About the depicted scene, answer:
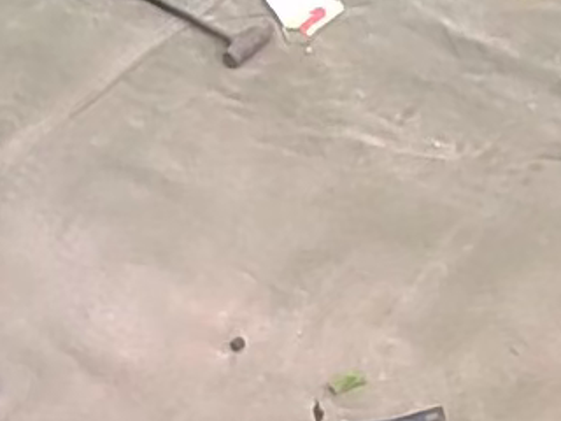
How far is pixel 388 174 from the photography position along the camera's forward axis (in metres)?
1.043

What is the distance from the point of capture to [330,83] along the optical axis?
1137 mm

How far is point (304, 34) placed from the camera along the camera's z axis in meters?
1.183

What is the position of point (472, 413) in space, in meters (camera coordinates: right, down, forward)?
(0.166, 0.176, 0.882)

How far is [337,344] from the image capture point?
0.923 m

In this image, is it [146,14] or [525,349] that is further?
[146,14]

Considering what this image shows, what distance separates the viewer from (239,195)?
3.360 feet

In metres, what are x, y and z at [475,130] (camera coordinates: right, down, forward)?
(0.206, -0.084, 1.090)

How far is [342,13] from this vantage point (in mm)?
1201

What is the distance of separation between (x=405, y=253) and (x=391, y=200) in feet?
0.207

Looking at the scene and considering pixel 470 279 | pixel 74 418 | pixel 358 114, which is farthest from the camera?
pixel 358 114

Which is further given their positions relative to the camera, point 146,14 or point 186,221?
point 146,14

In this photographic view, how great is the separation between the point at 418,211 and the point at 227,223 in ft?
0.626

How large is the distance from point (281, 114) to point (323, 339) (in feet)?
0.923

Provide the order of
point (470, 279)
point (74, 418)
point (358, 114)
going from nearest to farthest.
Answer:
1. point (74, 418)
2. point (470, 279)
3. point (358, 114)

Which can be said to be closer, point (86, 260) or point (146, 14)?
point (86, 260)

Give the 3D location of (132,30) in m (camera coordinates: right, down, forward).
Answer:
(-0.174, -0.211, 1.187)

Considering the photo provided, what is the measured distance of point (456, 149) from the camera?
42.16 inches

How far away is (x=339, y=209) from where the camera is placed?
1013 millimetres

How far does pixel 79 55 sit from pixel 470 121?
44.7 cm

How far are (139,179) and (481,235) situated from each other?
349mm

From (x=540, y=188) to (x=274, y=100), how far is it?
0.294 meters

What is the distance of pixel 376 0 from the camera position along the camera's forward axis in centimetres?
122.3
